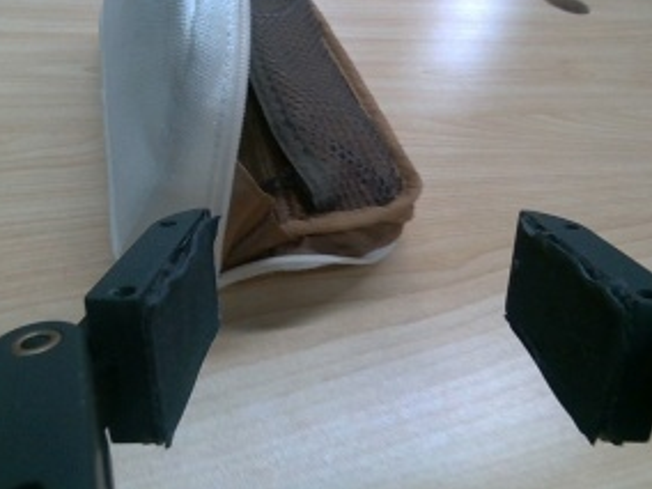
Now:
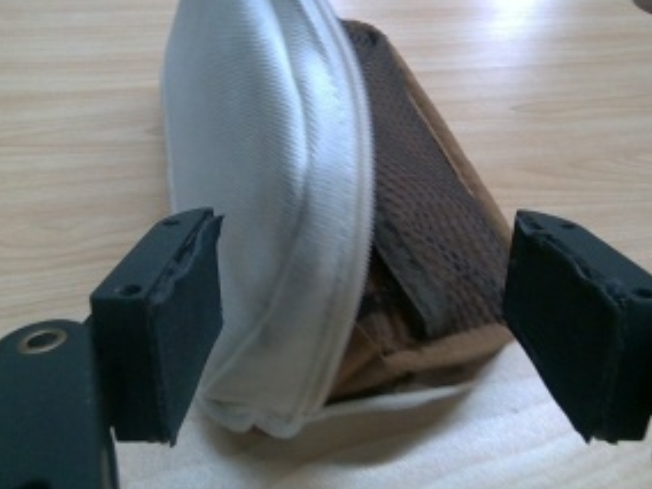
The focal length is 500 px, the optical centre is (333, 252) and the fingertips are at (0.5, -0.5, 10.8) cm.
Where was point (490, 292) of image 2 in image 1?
[372, 181]
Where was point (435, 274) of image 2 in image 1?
[322, 159]
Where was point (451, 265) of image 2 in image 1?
[339, 156]
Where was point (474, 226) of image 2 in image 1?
[364, 134]
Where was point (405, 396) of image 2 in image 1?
[298, 257]
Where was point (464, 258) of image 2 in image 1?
[352, 153]
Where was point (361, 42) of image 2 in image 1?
out of view
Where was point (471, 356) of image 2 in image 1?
[353, 226]
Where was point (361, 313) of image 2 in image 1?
[256, 186]
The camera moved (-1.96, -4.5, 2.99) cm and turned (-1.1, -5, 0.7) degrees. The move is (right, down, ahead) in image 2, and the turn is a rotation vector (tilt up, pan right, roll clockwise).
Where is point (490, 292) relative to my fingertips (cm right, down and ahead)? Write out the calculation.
Same point in image 1: (372, 181)
Lens distortion: small
Without the rotation = (372, 181) rotated by (1.1, 5, -0.7) degrees = (416, 170)
Disparity in y = 170 - 292 = -122 px
Pixels from centre = 170 - 252 = -82 px
Depth = (focal length * move down - pixels from centre * move ahead) / disparity = (500 * (-4.5) - (-82) * 2.99) / (-122) = (-2250 - (-245.18)) / (-122) = -2004.82 / (-122) = 16.4 cm
Right of the camera = (x - centre x) * depth / focal length = (490 - 333) * 16.4 / 500 = 5.1 cm
Down from the camera = (y - centre y) * depth / focal length = (292 - 252) * 16.4 / 500 = 1.3 cm
From the fingertips = (right, down, depth) - fingertips = (5.1, 1.3, 16.4) - (0.5, -0.5, 10.8) = (4.6, 1.8, 5.6) cm
Between the fingers? no
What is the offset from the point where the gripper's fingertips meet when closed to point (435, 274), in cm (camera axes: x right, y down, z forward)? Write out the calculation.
Same point in image 1: (322, 159)
Lens distortion: small
Without the rotation = (322, 159) rotated by (1.1, 5, -0.7) degrees = (365, 149)
Disparity in y = 149 - 274 = -125 px
Pixels from centre = 149 - 252 = -103 px
Depth = (focal length * move down - pixels from centre * move ahead) / disparity = (500 * (-4.5) - (-103) * 2.99) / (-125) = (-2250 - (-307.97)) / (-125) = -1942.03 / (-125) = 15.5 cm
Right of the camera = (x - centre x) * depth / focal length = (435 - 333) * 15.5 / 500 = 3.2 cm
Down from the camera = (y - centre y) * depth / focal length = (274 - 252) * 15.5 / 500 = 0.7 cm
From the fingertips = (right, down, depth) - fingertips = (3.2, 0.7, 15.5) - (0.5, -0.5, 10.8) = (2.7, 1.2, 4.7) cm
Between the fingers? no
